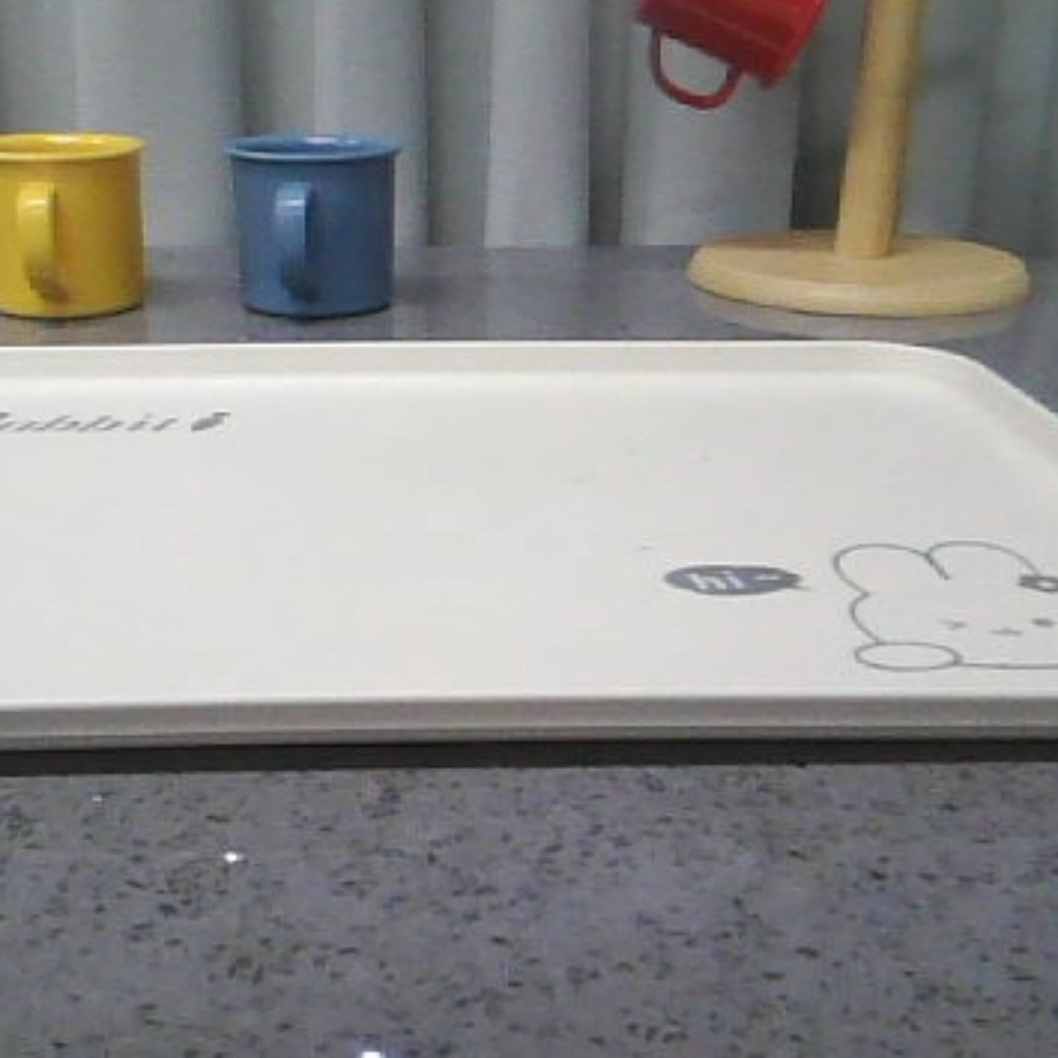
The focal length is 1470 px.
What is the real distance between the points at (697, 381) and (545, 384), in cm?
5.3
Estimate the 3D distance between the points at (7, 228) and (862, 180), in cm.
37.3
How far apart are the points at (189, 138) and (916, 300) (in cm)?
37.6
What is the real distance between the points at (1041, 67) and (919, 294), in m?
0.271
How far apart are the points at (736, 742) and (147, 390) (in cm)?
29.3
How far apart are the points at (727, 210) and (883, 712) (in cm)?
55.7
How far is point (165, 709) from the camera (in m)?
0.266
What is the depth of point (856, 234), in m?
0.668
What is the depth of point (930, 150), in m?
0.763
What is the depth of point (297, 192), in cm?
58.9
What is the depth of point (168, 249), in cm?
77.7
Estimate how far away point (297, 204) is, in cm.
58.6
